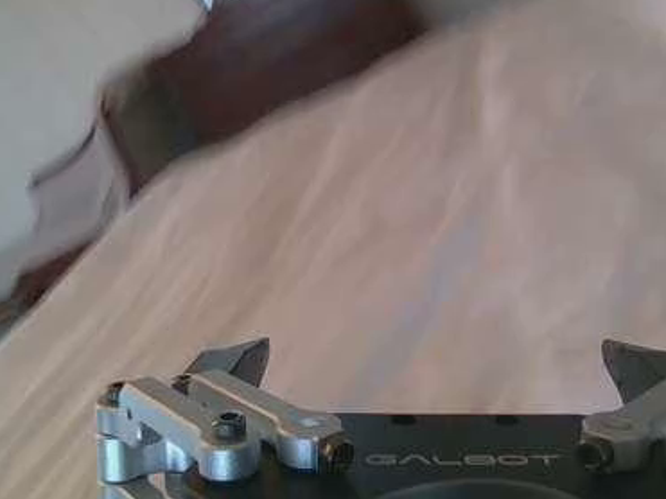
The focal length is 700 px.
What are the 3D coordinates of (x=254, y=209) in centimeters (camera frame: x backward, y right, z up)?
(-104.2, -11.2, 6.1)

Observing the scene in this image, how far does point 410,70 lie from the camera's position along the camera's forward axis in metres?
1.324

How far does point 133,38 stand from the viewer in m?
3.482

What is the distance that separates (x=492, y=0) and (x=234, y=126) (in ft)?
4.363

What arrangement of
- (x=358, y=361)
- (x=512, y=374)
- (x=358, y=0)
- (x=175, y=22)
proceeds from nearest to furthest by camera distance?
(x=512, y=374)
(x=358, y=361)
(x=358, y=0)
(x=175, y=22)

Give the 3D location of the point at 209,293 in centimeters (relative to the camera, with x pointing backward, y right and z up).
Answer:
(-85.3, -14.3, -5.0)

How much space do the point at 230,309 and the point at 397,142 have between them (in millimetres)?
345

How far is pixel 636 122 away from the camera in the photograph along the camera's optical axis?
632mm

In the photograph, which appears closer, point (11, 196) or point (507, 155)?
point (507, 155)

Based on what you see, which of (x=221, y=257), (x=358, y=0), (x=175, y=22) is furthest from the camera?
(x=175, y=22)

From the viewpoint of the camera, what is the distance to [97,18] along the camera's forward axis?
3458 mm

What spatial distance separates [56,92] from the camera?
366.6cm

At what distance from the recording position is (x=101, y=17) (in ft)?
11.319

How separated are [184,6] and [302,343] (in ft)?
10.145

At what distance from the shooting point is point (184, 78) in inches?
122.24

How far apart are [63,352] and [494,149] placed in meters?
0.623

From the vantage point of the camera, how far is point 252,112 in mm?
3118

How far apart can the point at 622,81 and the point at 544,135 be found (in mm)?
118

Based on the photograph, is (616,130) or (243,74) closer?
(616,130)

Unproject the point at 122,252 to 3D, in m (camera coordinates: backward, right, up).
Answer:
(-1.316, -0.375, -0.001)

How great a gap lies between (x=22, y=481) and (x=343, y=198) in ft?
1.476

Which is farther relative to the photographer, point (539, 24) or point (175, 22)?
point (175, 22)

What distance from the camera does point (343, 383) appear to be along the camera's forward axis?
0.546 m
